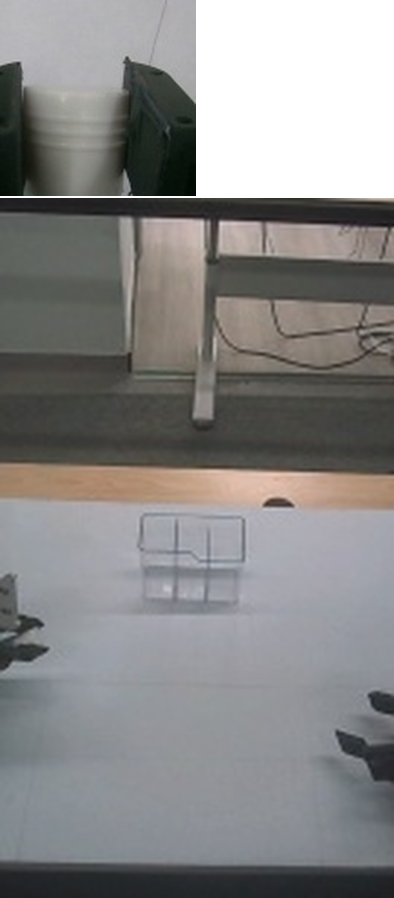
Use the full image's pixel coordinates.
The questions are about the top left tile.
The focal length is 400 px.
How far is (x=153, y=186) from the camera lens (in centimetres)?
8.6

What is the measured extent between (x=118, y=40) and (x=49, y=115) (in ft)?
0.330

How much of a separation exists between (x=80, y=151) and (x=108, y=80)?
0.091 m

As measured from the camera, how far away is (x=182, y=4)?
0.635 feet

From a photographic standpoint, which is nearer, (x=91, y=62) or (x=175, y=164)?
(x=175, y=164)

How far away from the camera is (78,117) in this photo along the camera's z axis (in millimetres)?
97

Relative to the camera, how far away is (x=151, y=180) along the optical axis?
8.7 centimetres

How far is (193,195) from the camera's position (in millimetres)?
85

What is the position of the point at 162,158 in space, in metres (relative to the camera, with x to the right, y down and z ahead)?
(0.013, 0.013, 0.083)

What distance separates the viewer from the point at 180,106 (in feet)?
0.298

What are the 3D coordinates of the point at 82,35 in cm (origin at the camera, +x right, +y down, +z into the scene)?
(-0.8, -3.0, 19.4)

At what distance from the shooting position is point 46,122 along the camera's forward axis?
0.319 feet

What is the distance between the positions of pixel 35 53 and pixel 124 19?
4.5 cm

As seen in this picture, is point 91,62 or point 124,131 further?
point 91,62

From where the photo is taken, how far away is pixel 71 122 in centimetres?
9.7
